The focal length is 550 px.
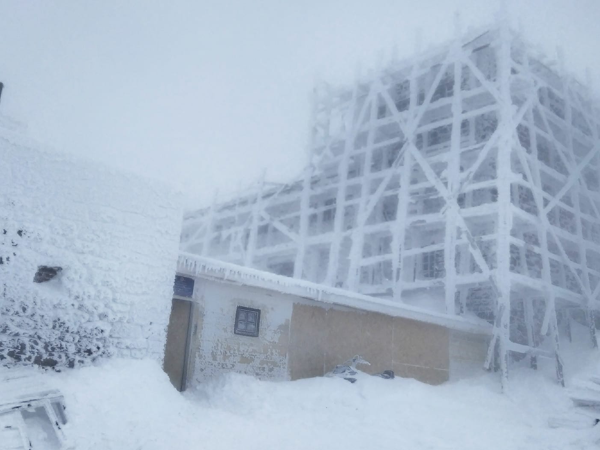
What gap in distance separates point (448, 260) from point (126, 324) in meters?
10.1

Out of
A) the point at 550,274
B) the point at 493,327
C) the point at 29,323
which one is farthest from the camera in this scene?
the point at 550,274

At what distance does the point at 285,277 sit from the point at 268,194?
11149 mm

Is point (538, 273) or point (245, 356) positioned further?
point (538, 273)

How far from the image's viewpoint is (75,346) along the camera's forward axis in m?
6.80

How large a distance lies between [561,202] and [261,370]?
11604 mm

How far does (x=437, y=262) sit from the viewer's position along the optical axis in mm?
17002

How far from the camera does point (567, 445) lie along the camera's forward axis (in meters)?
8.17

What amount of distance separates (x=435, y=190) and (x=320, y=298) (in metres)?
7.51

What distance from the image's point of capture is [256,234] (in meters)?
20.6

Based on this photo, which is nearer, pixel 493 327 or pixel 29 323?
pixel 29 323

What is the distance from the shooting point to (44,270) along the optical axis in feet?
22.2

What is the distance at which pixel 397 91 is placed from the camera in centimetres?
1957

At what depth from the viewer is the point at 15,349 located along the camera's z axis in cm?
633

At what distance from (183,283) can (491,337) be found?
28.7 feet

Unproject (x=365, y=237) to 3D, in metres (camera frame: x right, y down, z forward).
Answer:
(2.11, 0.39, 17.80)

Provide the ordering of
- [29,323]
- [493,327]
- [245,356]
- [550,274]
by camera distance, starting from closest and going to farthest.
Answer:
[29,323] < [245,356] < [493,327] < [550,274]

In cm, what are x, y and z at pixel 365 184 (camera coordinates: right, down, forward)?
(216, -133, 1820)

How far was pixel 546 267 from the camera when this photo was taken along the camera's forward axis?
15.0 m

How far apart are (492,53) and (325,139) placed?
639cm

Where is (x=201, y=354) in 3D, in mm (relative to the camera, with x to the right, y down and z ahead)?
(-1710, 2238, 9598)

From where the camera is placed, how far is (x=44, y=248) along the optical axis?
6.70m
